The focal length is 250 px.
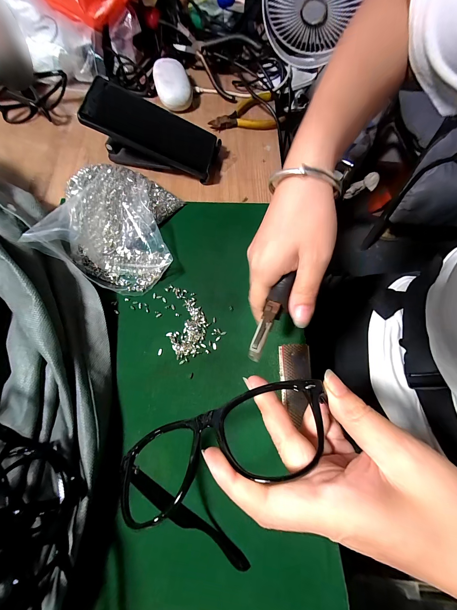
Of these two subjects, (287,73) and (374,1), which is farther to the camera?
(287,73)

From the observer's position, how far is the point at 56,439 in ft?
0.737

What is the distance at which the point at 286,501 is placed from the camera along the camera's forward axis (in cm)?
11.8

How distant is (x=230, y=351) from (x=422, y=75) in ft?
0.972

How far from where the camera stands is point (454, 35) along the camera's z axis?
0.172 metres

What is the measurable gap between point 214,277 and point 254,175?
0.574 ft

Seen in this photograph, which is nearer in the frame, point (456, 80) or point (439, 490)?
point (439, 490)

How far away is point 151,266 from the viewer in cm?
30.5

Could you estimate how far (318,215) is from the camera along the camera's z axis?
0.170 meters

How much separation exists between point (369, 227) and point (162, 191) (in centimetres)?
126.8

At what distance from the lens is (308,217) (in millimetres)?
171

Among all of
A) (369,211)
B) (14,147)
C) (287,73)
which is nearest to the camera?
(14,147)

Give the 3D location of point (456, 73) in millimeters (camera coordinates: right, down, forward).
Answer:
(168, -170, 185)

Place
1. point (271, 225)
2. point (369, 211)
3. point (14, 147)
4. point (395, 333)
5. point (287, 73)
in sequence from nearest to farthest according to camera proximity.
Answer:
point (271, 225) → point (395, 333) → point (14, 147) → point (287, 73) → point (369, 211)

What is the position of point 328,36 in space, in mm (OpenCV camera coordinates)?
(163, -438, 410)

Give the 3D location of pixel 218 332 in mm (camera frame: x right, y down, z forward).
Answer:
(-12, 31, 285)

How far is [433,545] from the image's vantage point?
0.336ft

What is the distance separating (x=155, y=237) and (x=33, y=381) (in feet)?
0.628

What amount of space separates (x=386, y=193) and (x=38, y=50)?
4.427ft

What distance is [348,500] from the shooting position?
11.2 centimetres

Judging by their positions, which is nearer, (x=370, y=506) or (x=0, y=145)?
(x=370, y=506)

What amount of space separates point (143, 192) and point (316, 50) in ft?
1.395

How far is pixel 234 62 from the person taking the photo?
41.5cm
